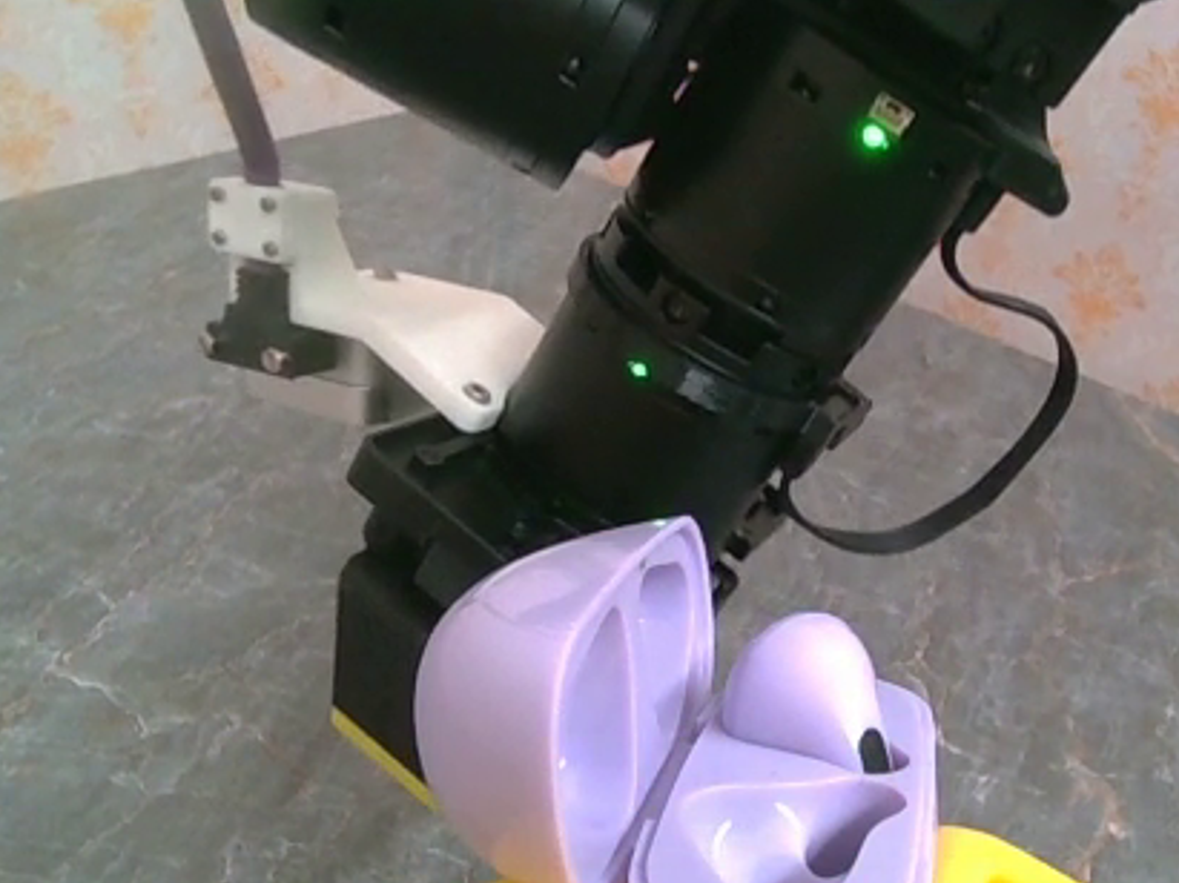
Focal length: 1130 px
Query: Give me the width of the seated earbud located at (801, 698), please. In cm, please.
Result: Maybe 1.2 cm.
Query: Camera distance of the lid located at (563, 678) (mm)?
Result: 70 mm or so.
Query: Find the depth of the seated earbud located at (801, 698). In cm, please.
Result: 9.1 cm or so.
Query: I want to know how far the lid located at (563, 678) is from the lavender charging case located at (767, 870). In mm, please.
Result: It comes to 22 mm.
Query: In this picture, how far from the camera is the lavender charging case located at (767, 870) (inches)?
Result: It's roughly 3.1 in from the lens.
